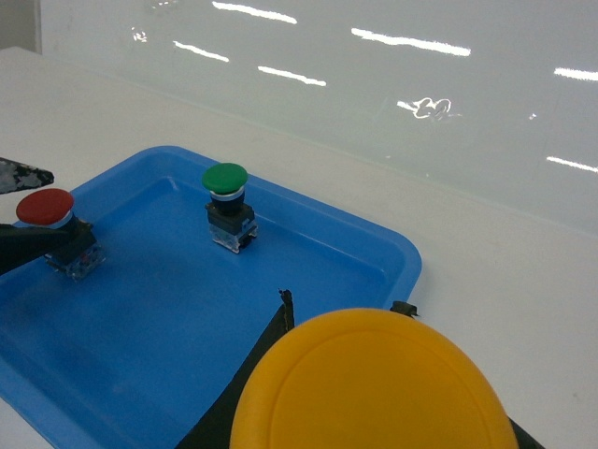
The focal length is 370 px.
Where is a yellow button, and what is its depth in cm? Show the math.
Position in the image: (374, 388)
Edges: (249, 378), (485, 378)
Apparent span = 485 - 249 = 236 px
Real span ≈ 4.4 cm
Distance = focal length × real span / apparent span = 370 × 4.4 / 236 = 6.9 cm
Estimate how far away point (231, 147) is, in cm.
49.5
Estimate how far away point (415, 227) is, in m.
0.38
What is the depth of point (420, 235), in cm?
37.5
